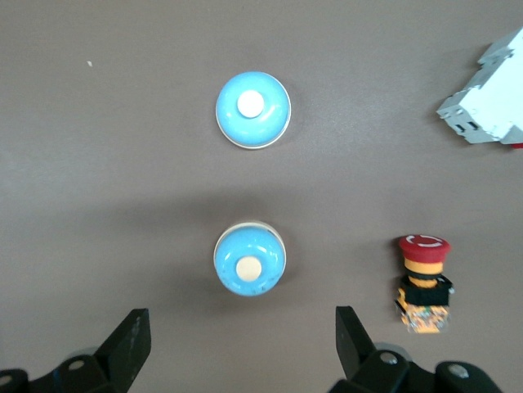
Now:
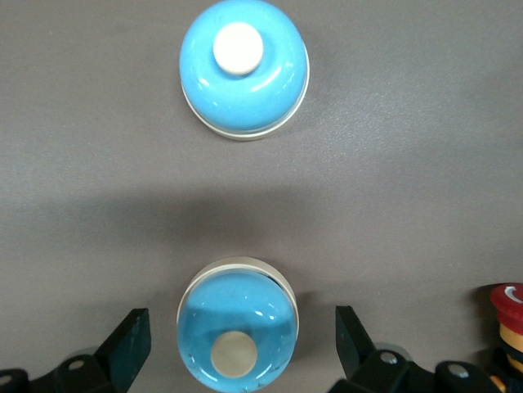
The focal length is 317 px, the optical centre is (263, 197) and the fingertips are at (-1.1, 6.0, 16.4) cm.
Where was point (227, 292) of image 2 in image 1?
[244, 237]
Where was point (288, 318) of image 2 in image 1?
[279, 252]
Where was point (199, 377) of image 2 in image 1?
[228, 285]
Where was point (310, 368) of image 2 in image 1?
[291, 287]
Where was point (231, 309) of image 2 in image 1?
[247, 246]
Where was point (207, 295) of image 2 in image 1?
[232, 239]
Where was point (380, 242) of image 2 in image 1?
[335, 211]
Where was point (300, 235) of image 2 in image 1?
[286, 206]
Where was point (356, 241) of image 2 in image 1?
[320, 211]
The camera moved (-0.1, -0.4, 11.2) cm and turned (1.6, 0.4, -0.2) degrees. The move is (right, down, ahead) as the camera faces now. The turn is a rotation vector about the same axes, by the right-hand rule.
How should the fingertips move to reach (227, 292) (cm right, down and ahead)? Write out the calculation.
Same point in image 1: (244, 237)
Lens distortion: small
Without the rotation = (244, 237) rotated by (-1.6, -0.4, 0.2) degrees = (242, 246)
Parallax in y = 246 − 292 = -46 px
Pixels from centre = 246 − 197 = 49 px
Depth = (focal length × move down − pixels from centre × move ahead) ÷ parallax = (317 × (-0.4) − 49 × 11.2) ÷ (-46) = (-126.8 − 548.8) ÷ (-46) = -675.6 ÷ (-46) = 14.7 cm
Right of the camera = (x − centre x) × depth ÷ focal length = (227 − 263) × 14.7 ÷ 317 = -1.7 cm
Down from the camera = (y − centre y) × depth ÷ focal length = (292 − 197) × 14.7 ÷ 317 = 4.4 cm
Offset = (right, down, depth) − fingertips = (-1.7, 4.4, 14.7) − (-1.1, 6.0, 16.4) = (-0.6, -1.6, -1.7) cm
Between the fingers? maybe
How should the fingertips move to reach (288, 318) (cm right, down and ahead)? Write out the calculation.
Same point in image 1: (279, 252)
Lens distortion: small
Without the rotation = (279, 252) rotated by (-1.6, -0.4, 0.2) degrees = (277, 261)
Parallax in y = 261 − 318 = -57 px
Pixels from centre = 261 − 197 = 64 px
Depth = (focal length × move down − pixels from centre × move ahead) ÷ parallax = (317 × (-0.4) − 64 × 11.2) ÷ (-57) = (-126.8 − 716.8) ÷ (-57) = -843.6 ÷ (-57) = 14.8 cm
Right of the camera = (x − centre x) × depth ÷ focal length = (288 − 263) × 14.8 ÷ 317 = 1.2 cm
Down from the camera = (y − centre y) × depth ÷ focal length = (318 − 197) × 14.8 ÷ 317 = 5.6 cm
Offset = (right, down, depth) − fingertips = (1.2, 5.6, 14.8) − (-1.1, 6.0, 16.4) = (2.3, -0.4, -1.6) cm
Between the fingers? maybe
